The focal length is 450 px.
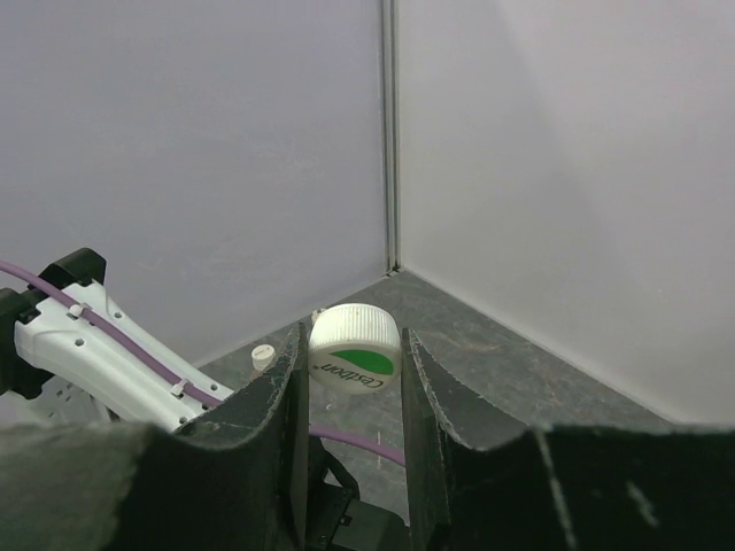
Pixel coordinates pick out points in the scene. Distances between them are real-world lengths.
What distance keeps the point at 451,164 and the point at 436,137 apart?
66mm

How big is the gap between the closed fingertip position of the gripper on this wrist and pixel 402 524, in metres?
0.269

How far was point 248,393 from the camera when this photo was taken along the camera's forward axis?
0.302ft

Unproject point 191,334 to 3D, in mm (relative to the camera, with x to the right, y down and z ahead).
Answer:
(-361, 120, 927)

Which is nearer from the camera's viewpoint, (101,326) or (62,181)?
(101,326)

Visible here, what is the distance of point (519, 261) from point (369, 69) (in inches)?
19.89

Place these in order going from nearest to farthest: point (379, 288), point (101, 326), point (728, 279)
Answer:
point (101, 326) < point (728, 279) < point (379, 288)

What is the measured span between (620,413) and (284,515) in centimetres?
81.4

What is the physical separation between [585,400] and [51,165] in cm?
93.2

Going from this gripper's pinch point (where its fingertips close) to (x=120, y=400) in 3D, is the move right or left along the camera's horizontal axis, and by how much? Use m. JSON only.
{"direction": "left", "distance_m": 0.181}

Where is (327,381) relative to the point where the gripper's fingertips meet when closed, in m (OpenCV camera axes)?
(-0.010, 0.012, -0.008)

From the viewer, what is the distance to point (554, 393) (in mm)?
778

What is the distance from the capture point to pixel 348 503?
35.2cm

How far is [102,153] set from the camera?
70.2 centimetres

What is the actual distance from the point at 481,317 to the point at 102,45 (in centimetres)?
82.8

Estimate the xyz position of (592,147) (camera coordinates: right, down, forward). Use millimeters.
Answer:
(350, -200, 689)

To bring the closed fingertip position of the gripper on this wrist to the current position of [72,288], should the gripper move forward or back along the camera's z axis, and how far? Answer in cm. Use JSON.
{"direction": "forward", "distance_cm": 19.7}

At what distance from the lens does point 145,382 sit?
1.097 ft

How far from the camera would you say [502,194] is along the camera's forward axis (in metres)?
0.857

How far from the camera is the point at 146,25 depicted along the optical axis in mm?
671

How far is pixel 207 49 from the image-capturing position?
2.416 ft

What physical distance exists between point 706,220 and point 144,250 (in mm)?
884

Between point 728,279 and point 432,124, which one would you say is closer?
point 728,279

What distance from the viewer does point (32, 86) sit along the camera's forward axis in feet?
2.028

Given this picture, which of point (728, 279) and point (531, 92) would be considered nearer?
point (728, 279)

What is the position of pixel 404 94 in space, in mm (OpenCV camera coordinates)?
(84, -392, 963)

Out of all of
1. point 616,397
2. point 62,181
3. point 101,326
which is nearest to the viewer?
point 101,326
